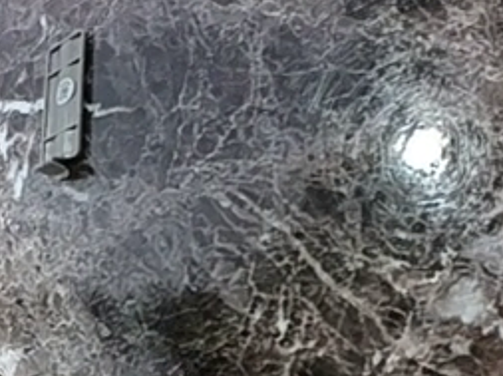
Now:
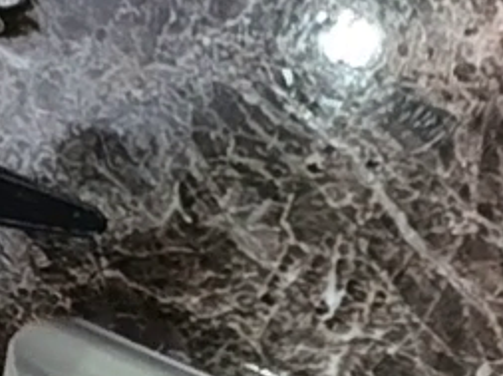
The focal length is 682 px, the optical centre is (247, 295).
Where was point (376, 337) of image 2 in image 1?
[310, 346]
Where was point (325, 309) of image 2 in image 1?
[278, 334]
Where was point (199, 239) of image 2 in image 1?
[201, 301]
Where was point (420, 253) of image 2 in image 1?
[331, 287]
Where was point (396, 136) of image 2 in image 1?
[310, 213]
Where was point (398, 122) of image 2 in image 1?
[311, 204]
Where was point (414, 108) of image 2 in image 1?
[320, 193]
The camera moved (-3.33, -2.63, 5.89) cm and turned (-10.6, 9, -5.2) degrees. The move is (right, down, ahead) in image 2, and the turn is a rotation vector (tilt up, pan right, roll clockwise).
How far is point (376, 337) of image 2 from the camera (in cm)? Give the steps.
Match in image 1: (310, 346)
Lens distortion: small
With the camera's turn undone = (310, 346) rotated by (10.6, -9, 5.2) degrees = (203, 220)
Parallax in x = 203 − 376 = -173 px
Pixels from centre = 203 − 247 = -44 px
Depth = (focal length × move right − pixels from centre × move ahead) ÷ parallax = (682 × (-3.33) − (-44) × 5.89) ÷ (-173) = (-2271.06 − (-259.16)) ÷ (-173) = -2011.9 ÷ (-173) = 11.6 cm
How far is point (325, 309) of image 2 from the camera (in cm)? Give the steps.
Match in image 1: (278, 334)
Lens distortion: small
With the camera's turn undone = (278, 334) rotated by (10.6, -9, 5.2) degrees = (172, 205)
Parallax in x = 172 − 325 = -153 px
Pixels from centre = 172 − 247 = -75 px
Depth = (focal length × move right − pixels from centre × move ahead) ÷ parallax = (682 × (-3.33) − (-75) × 5.89) ÷ (-153) = (-2271.06 − (-441.75)) ÷ (-153) = -1829.31 ÷ (-153) = 12.0 cm
